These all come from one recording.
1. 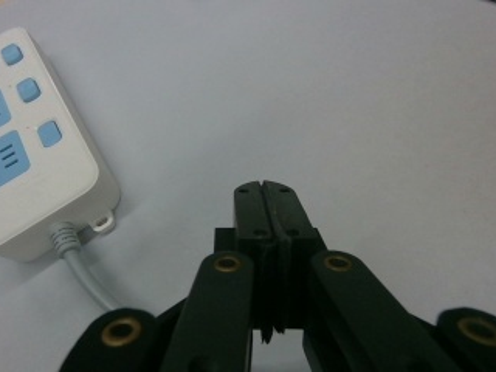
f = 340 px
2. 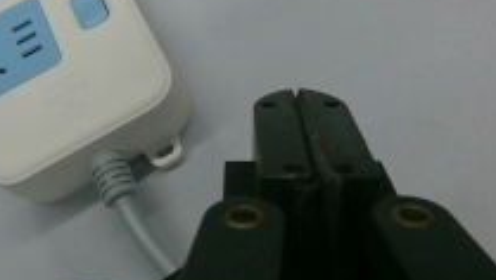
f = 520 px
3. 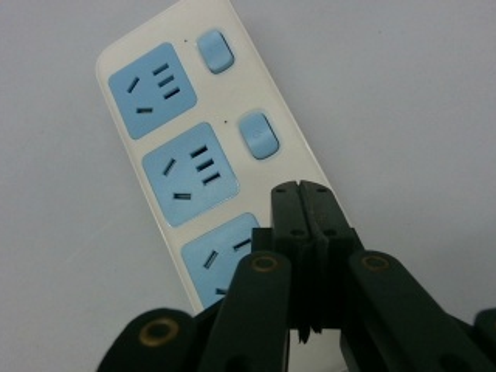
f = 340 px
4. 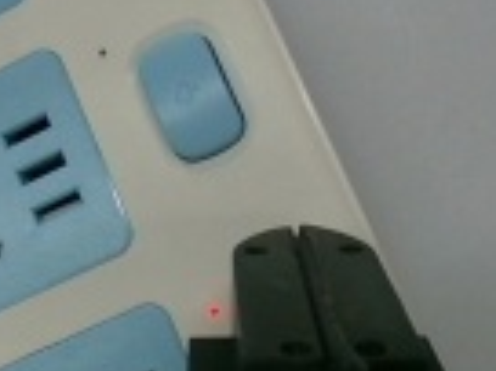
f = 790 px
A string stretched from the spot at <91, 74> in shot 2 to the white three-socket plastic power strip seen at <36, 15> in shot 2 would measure 1.4 inches.
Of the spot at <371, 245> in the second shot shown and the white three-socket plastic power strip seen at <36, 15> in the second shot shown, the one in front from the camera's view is the spot at <371, 245> in the second shot shown.
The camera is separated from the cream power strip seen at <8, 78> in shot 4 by 4.8 inches.
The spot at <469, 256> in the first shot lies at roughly 6.5 inches from the camera.
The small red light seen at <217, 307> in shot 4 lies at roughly 4.4 inches from the camera.
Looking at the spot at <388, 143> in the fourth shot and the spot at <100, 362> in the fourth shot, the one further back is the spot at <388, 143> in the fourth shot.
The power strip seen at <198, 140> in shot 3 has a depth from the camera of 5.6 inches.
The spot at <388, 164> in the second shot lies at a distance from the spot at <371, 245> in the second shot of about 4.4 inches.
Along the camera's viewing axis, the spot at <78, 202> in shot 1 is 6.7 inches out.
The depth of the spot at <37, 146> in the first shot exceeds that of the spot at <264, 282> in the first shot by 4.1 inches.
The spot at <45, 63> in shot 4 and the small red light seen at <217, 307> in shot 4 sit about 1.8 inches from each other.
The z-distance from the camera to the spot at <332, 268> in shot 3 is 3.0 inches.
